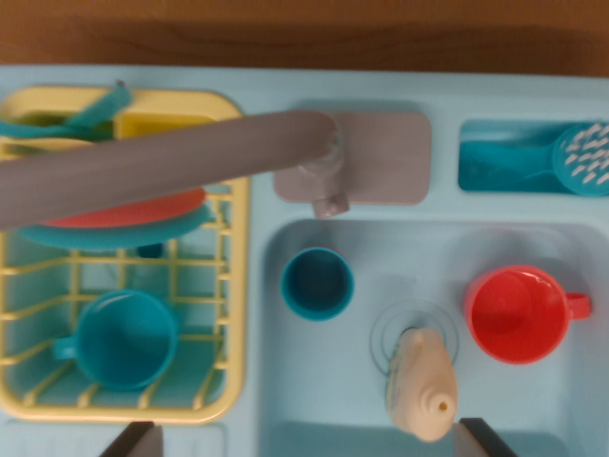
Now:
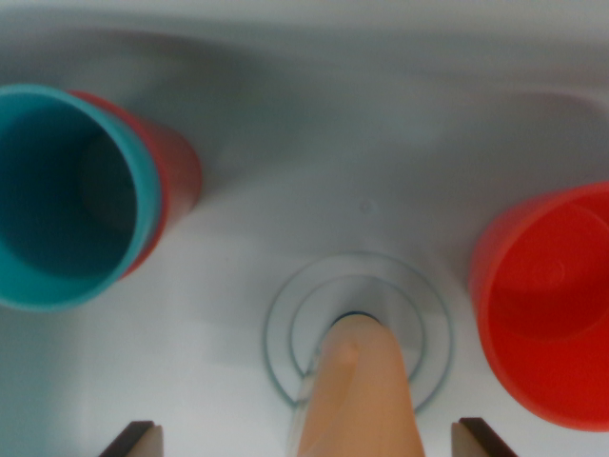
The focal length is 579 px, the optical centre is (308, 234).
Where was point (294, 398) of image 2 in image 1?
[386, 371]
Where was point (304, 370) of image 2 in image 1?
[389, 357]
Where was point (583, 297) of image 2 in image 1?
[514, 314]
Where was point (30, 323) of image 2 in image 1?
[271, 338]
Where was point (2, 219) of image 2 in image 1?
[290, 291]
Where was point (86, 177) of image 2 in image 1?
[296, 273]
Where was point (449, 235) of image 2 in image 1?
[452, 289]
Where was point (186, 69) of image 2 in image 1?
[335, 224]
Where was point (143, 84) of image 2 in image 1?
[316, 231]
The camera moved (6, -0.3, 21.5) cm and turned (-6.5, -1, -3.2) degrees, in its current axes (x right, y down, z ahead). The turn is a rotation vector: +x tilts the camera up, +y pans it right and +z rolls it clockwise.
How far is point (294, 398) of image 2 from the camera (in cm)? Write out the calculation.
In image 1: (386, 371)
Lens distortion: small
With the camera's turn undone = (386, 371) rotated by (6.5, 1, 3.2) degrees = (389, 308)
Parallax in x = 389 - 294 = 95 px
Pixels from centre = 389 - 308 = 81 px
Depth = (focal length * move right - pixels from centre * move ahead) / parallax = (579 * 6 - 81 * 21.5) / 95 = (3474 - 1741.5) / 95 = 1732.5 / 95 = 18.2 cm
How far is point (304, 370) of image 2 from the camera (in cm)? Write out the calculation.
In image 1: (389, 357)
Lens distortion: small
With the camera's turn undone = (389, 357) rotated by (6.5, 1, 3.2) degrees = (393, 294)
Parallax in x = 393 - 304 = 89 px
Pixels from centre = 393 - 308 = 85 px
Depth = (focal length * move right - pixels from centre * move ahead) / parallax = (579 * 6 - 85 * 21.5) / 89 = (3474 - 1827.5) / 89 = 1646.5 / 89 = 18.5 cm
